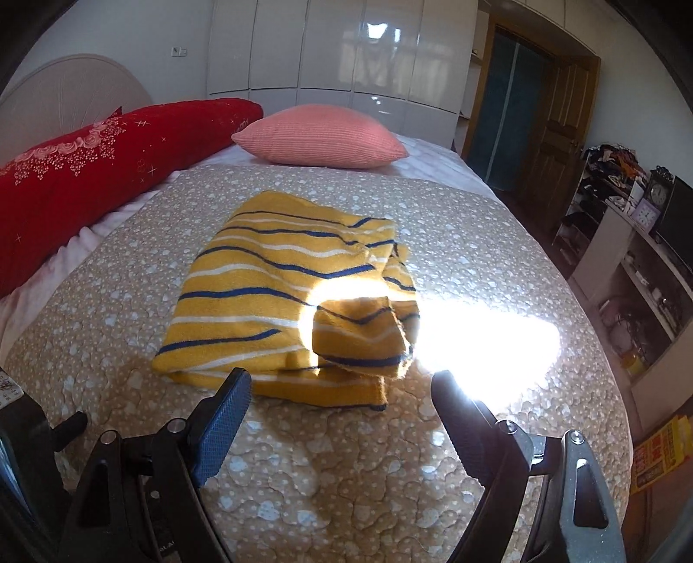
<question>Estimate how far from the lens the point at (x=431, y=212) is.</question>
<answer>48.6 cm.</answer>
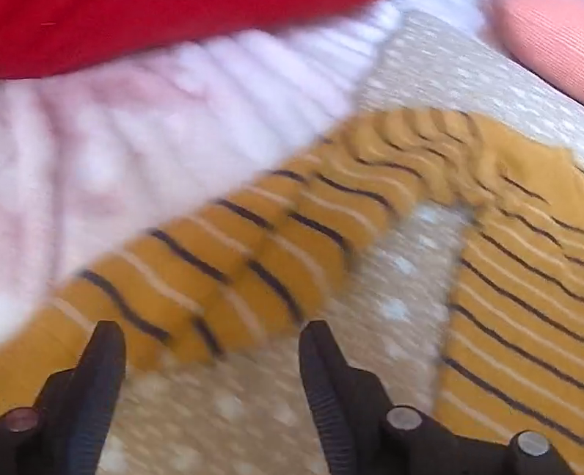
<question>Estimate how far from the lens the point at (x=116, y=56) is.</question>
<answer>35.4 cm.</answer>
